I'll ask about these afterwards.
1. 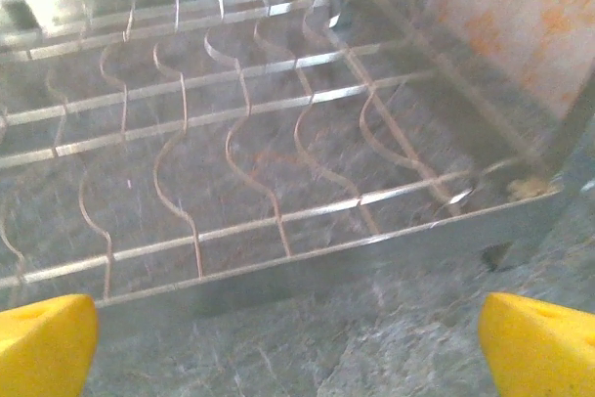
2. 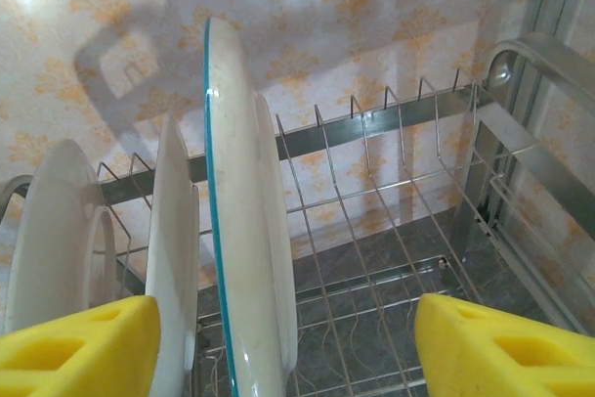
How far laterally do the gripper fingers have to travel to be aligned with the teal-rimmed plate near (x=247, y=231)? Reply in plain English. My estimate is 0.4 inches to the left.
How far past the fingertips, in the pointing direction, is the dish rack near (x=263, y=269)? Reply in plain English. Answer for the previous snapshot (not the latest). Approx. 1.1 inches.
